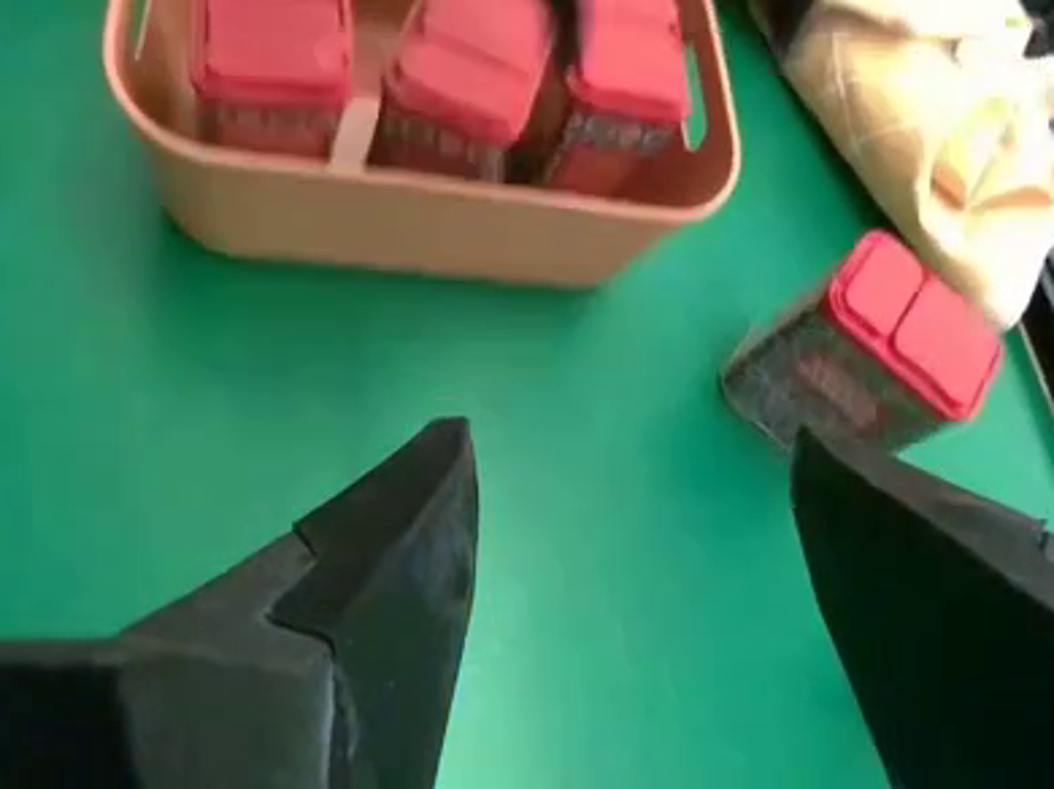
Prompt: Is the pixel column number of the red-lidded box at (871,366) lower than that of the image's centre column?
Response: no

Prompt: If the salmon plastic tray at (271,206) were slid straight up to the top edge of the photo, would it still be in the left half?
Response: yes

